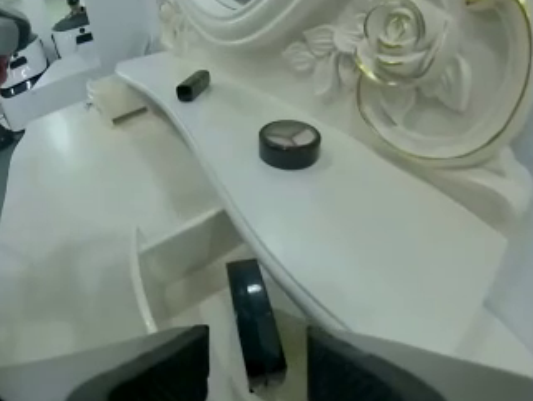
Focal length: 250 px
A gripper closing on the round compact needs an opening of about 4.5 centimetres.
